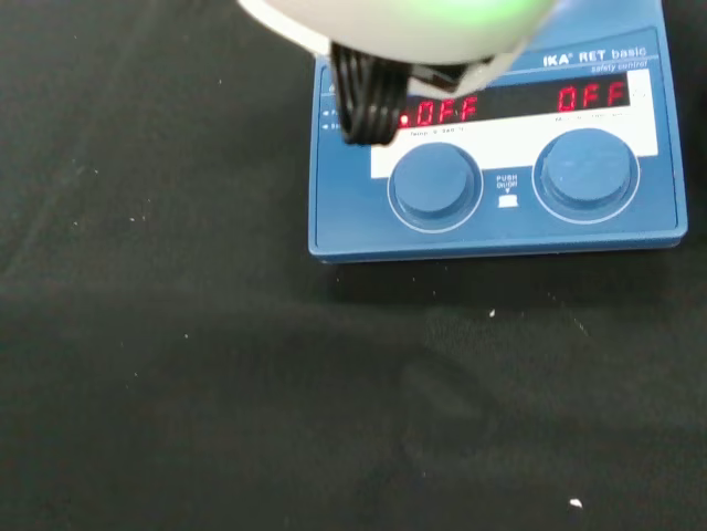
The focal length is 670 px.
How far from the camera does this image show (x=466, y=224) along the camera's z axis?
288 mm

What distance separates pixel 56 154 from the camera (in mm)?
426

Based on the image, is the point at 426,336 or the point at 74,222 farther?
the point at 74,222

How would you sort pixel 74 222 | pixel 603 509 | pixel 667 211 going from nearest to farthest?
pixel 603 509
pixel 667 211
pixel 74 222

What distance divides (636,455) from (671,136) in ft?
0.422

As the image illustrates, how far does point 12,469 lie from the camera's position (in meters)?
0.302

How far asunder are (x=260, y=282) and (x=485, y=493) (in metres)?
0.146

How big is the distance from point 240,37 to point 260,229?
0.566 feet

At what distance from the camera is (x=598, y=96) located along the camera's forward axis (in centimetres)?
29.2

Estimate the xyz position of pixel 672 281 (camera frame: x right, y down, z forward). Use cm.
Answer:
(13.2, 0.6, 28.4)

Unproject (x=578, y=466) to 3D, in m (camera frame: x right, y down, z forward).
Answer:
(0.082, 0.074, 0.250)

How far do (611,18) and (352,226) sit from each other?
14.8 centimetres

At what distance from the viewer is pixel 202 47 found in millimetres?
459

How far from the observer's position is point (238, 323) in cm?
32.1

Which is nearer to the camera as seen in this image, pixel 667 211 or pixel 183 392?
pixel 667 211

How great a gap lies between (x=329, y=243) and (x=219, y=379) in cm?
7.9

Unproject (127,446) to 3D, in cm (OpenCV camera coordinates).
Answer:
(-10.0, 7.8, 29.6)

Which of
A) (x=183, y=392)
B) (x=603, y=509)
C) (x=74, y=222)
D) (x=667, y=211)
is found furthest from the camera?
(x=74, y=222)

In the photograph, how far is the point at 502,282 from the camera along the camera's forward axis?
0.301 m

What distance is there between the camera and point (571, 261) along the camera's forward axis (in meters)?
0.299

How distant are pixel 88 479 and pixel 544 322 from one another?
0.205 m

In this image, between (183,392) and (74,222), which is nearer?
(183,392)

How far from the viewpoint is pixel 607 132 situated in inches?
11.24
